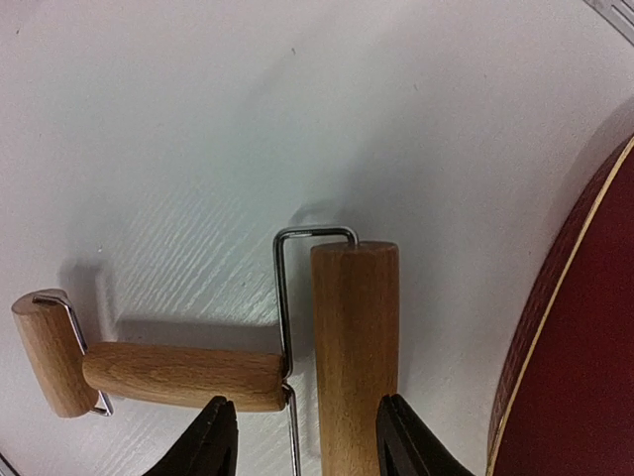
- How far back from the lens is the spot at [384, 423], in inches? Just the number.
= 3.4
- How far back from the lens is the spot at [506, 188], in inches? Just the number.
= 4.7
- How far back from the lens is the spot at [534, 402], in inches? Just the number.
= 4.8
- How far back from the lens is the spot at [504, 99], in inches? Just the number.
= 4.6
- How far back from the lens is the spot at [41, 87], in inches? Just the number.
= 5.6
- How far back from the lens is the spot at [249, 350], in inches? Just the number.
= 5.5
